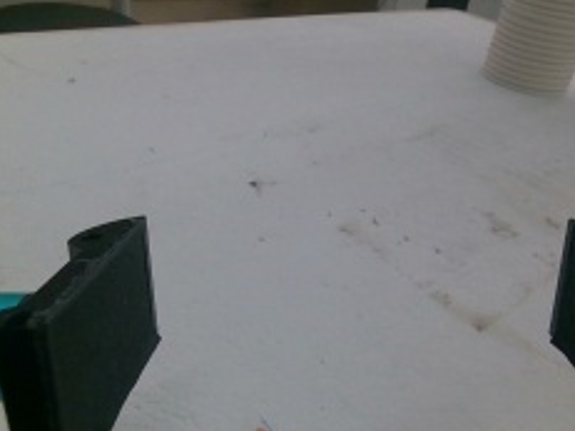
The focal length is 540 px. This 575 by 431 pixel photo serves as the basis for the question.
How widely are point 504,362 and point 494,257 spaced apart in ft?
0.21

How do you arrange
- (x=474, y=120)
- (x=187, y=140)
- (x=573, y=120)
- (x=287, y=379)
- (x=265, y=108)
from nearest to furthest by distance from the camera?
(x=287, y=379) < (x=187, y=140) < (x=265, y=108) < (x=474, y=120) < (x=573, y=120)

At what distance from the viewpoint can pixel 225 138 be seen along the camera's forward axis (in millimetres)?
295

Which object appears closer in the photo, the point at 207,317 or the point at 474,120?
the point at 207,317

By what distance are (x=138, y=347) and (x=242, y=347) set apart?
8.1 centimetres

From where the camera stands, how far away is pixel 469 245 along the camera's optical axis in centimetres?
23.6

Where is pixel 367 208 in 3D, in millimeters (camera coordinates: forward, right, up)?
(253, 37, 3)

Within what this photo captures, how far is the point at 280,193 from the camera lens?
0.831 feet

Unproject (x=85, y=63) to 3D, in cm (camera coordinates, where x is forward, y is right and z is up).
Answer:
(36.3, -13.2, 9.9)

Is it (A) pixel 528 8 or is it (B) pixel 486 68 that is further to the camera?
(B) pixel 486 68

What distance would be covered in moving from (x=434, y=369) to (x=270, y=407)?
56 mm

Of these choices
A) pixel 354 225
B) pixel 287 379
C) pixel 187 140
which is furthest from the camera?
pixel 187 140

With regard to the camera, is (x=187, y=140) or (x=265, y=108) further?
(x=265, y=108)

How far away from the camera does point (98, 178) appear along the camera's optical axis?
0.25 meters

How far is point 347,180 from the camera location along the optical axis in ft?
0.89

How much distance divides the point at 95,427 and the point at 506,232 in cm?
21.8

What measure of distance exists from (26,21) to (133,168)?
0.98 m

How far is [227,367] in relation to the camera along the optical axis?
16.3 cm

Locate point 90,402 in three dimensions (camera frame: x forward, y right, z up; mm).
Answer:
(75, -28, -26)

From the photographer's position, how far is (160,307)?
0.18m

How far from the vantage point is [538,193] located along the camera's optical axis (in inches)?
11.36

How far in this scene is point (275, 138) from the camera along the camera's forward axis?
0.30 metres

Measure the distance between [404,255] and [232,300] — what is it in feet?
0.26
